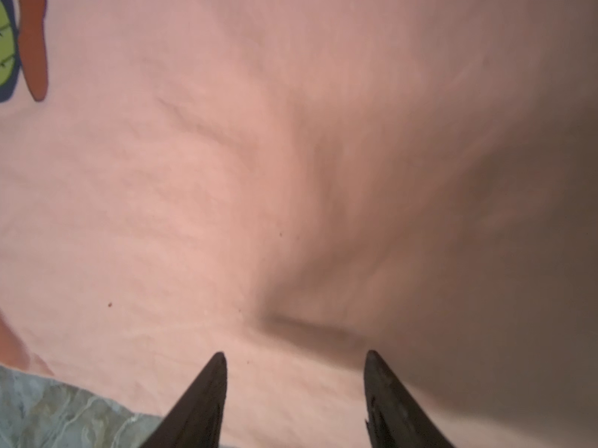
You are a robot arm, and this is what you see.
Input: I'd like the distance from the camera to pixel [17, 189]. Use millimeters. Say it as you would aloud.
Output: One hundred thirty-eight millimetres
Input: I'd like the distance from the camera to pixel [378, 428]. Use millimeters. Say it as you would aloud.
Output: Eighty-two millimetres
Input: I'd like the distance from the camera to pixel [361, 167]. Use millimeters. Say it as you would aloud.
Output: Eighty-eight millimetres
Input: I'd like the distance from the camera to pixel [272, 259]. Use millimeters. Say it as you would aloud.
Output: One hundred four millimetres
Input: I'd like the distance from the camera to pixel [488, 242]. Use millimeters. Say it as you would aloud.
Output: Eighty-three millimetres
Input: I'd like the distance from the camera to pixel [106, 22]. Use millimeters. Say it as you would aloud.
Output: One hundred four millimetres
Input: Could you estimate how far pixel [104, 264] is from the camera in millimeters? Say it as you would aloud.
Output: One hundred thirty millimetres
